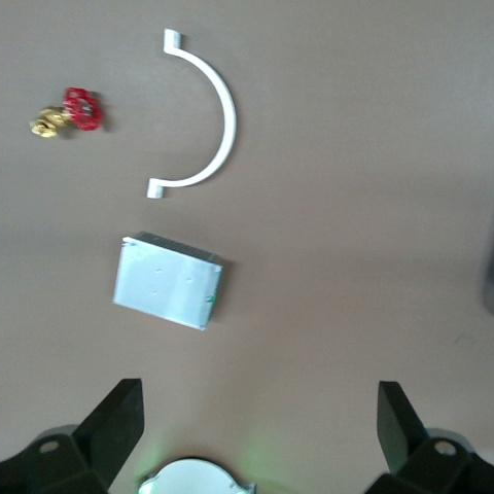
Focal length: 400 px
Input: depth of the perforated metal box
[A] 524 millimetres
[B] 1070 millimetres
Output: [A]
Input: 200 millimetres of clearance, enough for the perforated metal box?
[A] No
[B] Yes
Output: [B]
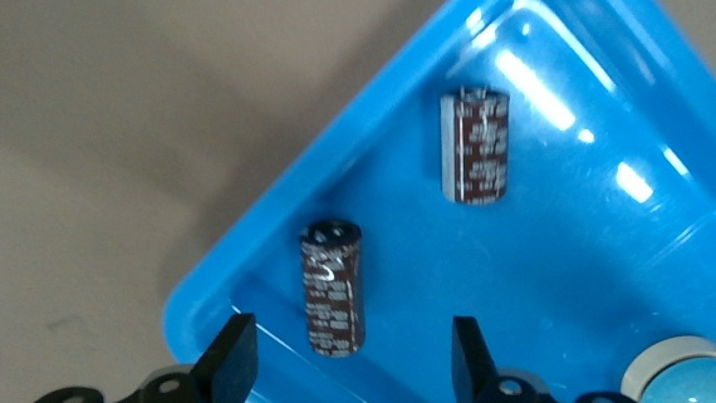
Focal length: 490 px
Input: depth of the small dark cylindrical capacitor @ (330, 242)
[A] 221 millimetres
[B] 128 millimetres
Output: [A]
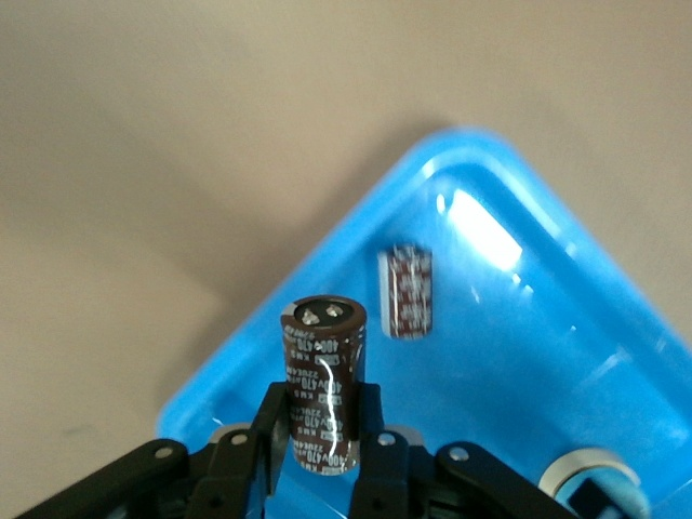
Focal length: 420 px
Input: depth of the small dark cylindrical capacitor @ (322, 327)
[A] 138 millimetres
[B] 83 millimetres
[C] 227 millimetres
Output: [A]
